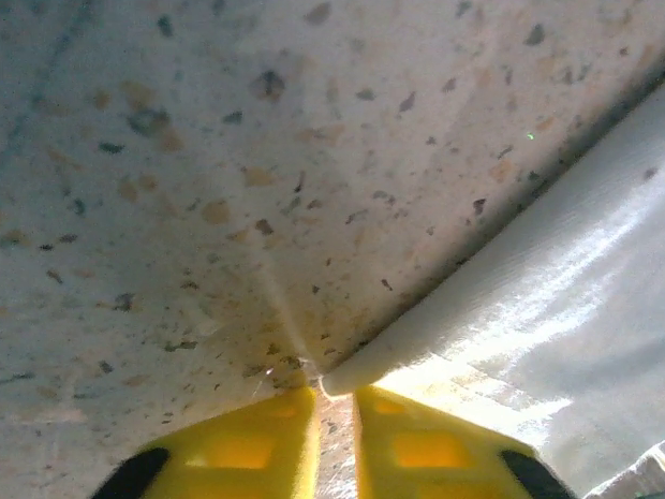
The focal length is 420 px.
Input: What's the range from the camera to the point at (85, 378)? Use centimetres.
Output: 6.4
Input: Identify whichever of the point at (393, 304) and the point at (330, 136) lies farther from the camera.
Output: point at (393, 304)
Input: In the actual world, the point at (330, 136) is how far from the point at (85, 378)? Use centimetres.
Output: 5.2
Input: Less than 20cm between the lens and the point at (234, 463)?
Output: Yep.
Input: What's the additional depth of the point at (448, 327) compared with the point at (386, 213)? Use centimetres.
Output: 2.3
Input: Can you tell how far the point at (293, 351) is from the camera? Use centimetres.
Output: 7.6
